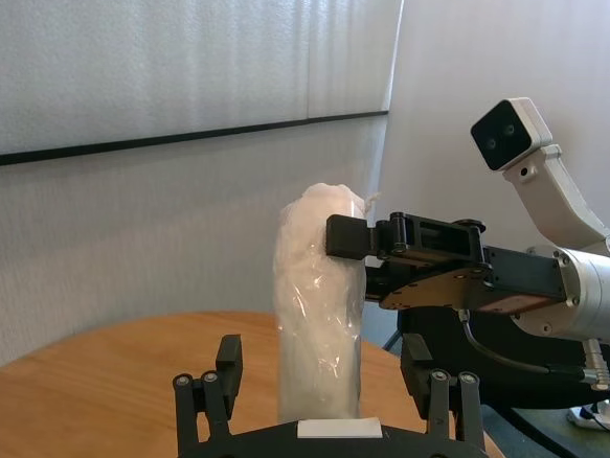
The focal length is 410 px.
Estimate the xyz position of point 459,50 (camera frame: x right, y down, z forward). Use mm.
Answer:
(424, -488, 1125)

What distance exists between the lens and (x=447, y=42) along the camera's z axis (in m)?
1.133

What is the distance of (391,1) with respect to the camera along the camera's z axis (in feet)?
3.636

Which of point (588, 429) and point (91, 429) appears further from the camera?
point (588, 429)

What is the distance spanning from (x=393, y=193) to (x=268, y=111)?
2.141 feet

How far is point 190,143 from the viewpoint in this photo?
647mm

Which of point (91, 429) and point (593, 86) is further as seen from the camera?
point (593, 86)

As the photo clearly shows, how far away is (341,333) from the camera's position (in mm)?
178

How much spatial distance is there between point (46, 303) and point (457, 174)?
1.078 m

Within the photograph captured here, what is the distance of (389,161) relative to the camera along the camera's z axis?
4.215 ft

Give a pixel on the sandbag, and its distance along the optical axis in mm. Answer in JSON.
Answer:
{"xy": [320, 298], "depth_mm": 181}

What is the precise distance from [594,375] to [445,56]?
1.089 meters

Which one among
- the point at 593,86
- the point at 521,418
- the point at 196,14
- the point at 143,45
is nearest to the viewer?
the point at 143,45

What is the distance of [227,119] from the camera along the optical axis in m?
0.684

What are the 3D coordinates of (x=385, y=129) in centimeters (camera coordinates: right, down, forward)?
(24.8, -30.8, 127.1)

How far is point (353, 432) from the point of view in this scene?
4.23 inches

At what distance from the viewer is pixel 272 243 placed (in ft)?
2.957

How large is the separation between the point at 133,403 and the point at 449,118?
1.083 metres
